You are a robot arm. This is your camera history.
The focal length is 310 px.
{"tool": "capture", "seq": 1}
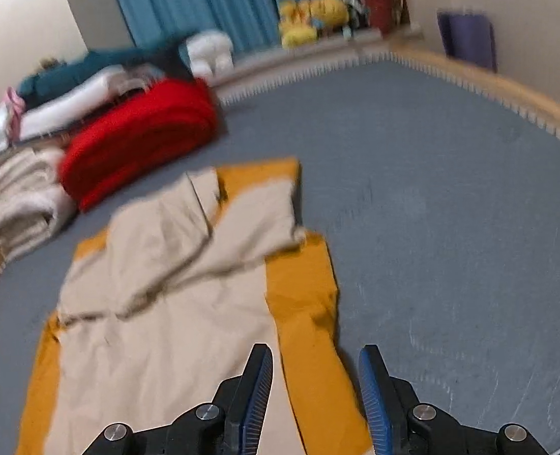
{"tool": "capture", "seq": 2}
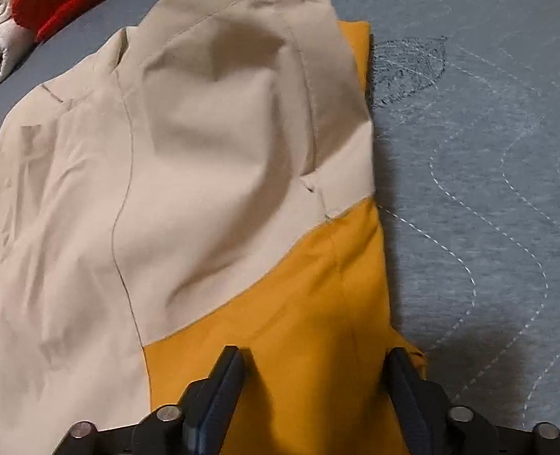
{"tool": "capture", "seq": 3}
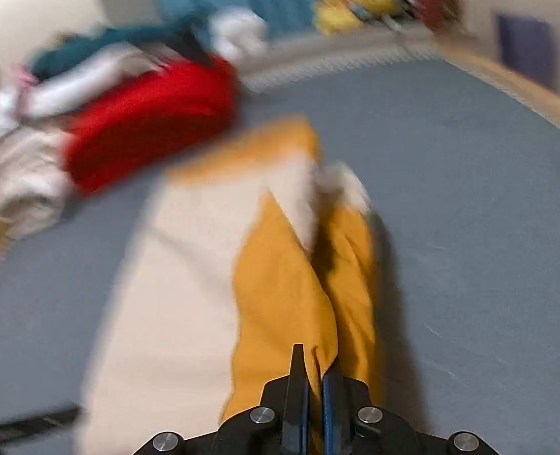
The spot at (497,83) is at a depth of 27.0 in.
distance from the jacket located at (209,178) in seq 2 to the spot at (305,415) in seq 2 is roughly 4.5 in
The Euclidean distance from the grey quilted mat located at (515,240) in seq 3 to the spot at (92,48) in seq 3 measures 49.5 in.
